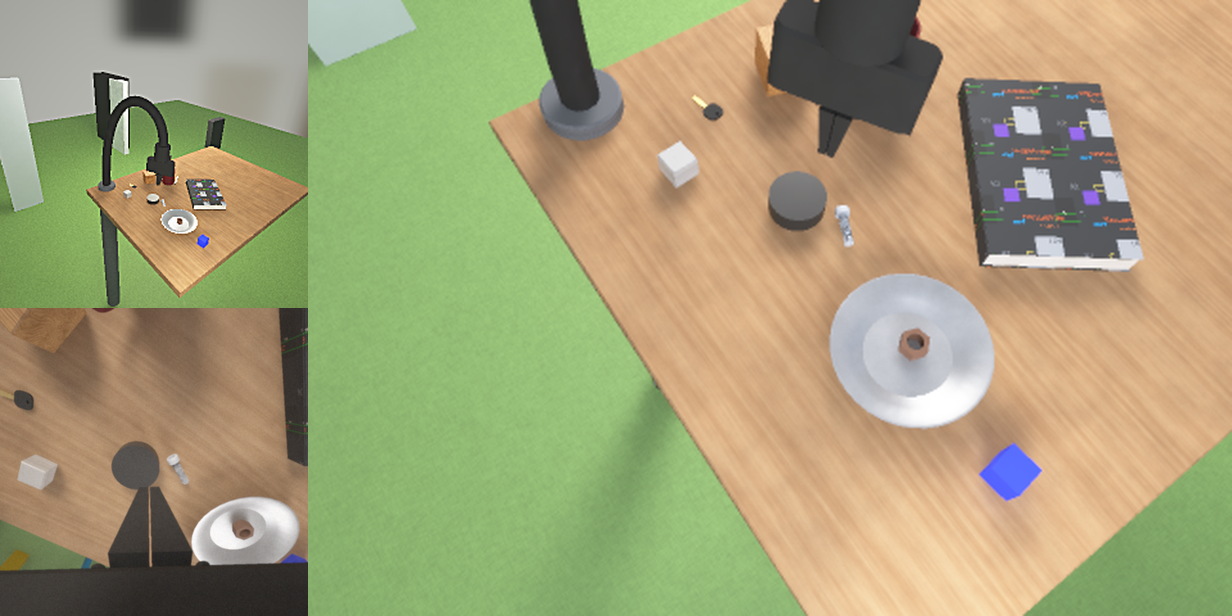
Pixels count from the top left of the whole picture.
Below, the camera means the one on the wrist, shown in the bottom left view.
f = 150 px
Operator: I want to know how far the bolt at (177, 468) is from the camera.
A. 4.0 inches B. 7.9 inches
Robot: B
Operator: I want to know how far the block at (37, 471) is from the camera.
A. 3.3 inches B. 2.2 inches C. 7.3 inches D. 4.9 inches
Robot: C
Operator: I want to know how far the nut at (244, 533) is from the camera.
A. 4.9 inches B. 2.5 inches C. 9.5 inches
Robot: C
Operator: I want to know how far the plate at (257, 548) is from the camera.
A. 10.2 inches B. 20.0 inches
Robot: A
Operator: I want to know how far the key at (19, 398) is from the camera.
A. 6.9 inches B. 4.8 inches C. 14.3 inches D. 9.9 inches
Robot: A
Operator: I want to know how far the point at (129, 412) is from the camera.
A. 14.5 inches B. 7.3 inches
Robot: B
